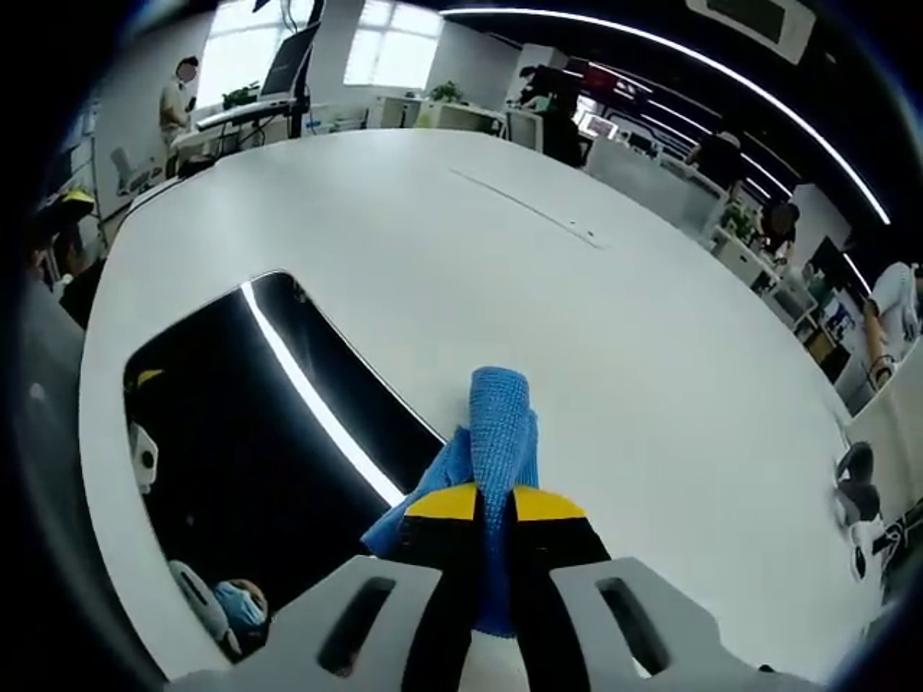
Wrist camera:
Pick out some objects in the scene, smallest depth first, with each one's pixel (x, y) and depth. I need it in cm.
- white desk: [678, 193]; 85.3 cm
- white office chair: [525, 129]; 153.0 cm
- white desk: [446, 116]; 297.6 cm
- green potted plant: [447, 91]; 307.5 cm
- white desk: [385, 111]; 337.1 cm
- black computer monitor: [635, 140]; 419.8 cm

